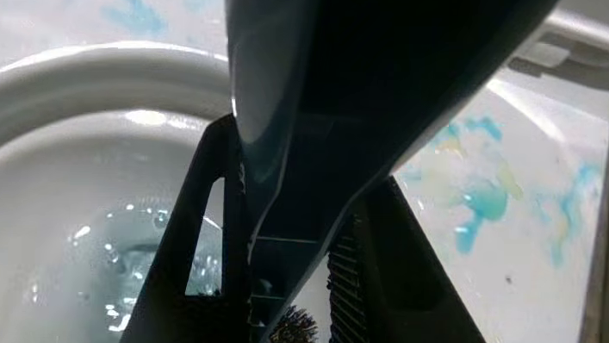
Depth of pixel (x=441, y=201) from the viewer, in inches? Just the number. 10.5
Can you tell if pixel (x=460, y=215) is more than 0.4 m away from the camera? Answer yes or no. no
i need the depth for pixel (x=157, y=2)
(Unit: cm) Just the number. 24.9
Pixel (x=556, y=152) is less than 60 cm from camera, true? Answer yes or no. yes
